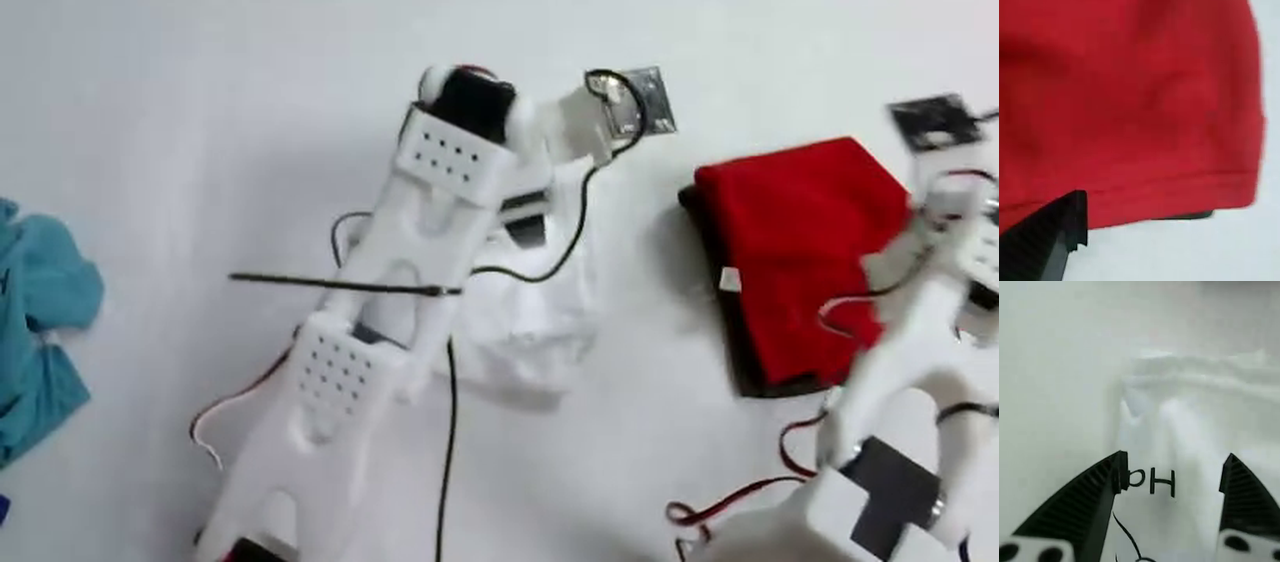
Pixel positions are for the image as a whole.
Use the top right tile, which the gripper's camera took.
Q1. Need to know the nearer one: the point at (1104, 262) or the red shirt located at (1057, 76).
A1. the red shirt located at (1057, 76)

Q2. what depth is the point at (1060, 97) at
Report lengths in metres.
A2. 0.142 metres

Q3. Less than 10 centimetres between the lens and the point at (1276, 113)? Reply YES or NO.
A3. NO

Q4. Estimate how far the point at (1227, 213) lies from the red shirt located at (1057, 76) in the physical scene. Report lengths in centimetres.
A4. 12.5 centimetres

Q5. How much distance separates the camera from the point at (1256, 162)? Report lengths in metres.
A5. 0.156 metres

